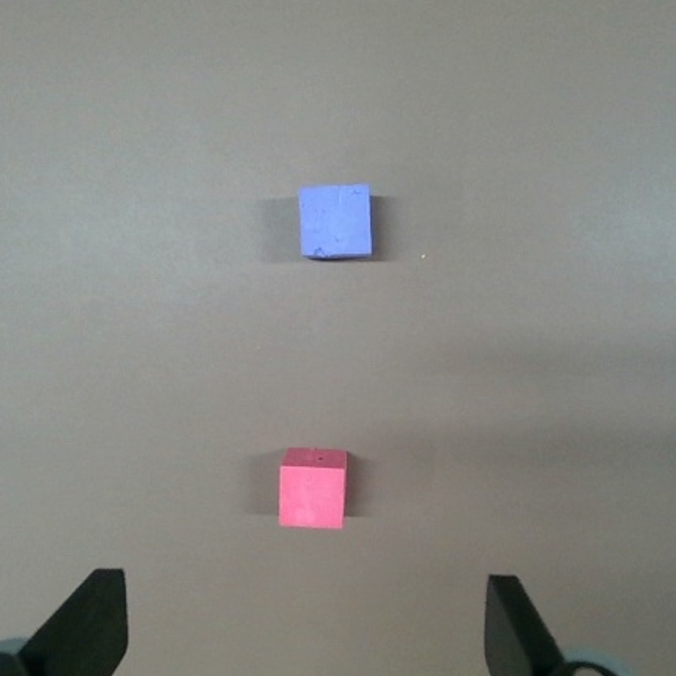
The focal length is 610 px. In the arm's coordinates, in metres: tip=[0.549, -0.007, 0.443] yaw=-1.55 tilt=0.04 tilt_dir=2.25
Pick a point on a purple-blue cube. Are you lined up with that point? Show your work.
Purple-blue cube: pixel (334, 213)
Going straight down, the gripper lands at: (349, 391)
Gap right in the picture ≈ -0.008 m
Gap up in the picture ≈ 0.162 m
Picture right, in the arm's axes = (cos(yaw), sin(yaw)) = (cos(-1.55), sin(-1.55)) = (0.021, -1.000)
Picture up, in the arm's axes = (-sin(yaw), cos(yaw)) = (1.000, 0.021)
Move = gap right × picture right + gap up × picture up = -0.008 × (0.021, -1.000) + 0.162 × (1.000, 0.021) = (0.162, 0.011) m
New position = tip + move = (0.549, -0.007) + (0.162, 0.011) = (0.711, 0.004) m
Length of the move = √(0.162² + 0.011²) = 0.162 m
Lined up (within 0.02 m)? 0.162 ≥ 0.02, so no
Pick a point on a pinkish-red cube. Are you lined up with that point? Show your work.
Pinkish-red cube: pixel (314, 473)
Going straight down, the gripper lands at: (349, 391)
Gap right in the picture ≈ -0.031 m
Gap up in the picture ≈ -0.068 m
Picture right, in the arm's axes = (cos(yaw), sin(yaw)) = (cos(-1.55), sin(-1.55)) = (0.021, -1.000)
Picture up, in the arm's axes = (-sin(yaw), cos(yaw)) = (1.000, 0.021)
Move = gap right × picture right + gap up × picture up = -0.031 × (0.021, -1.000) + (-0.068) × (1.000, 0.021) = (-0.069, 0.030) m
New position = tip + move = (0.549, -0.007) + (-0.069, 0.030) = (0.480, 0.023) m
Length of the move = √((-0.069)² + 0.030²) = 0.075 m
Lined up (within 0.02 m)? 0.075 ≥ 0.02, so no
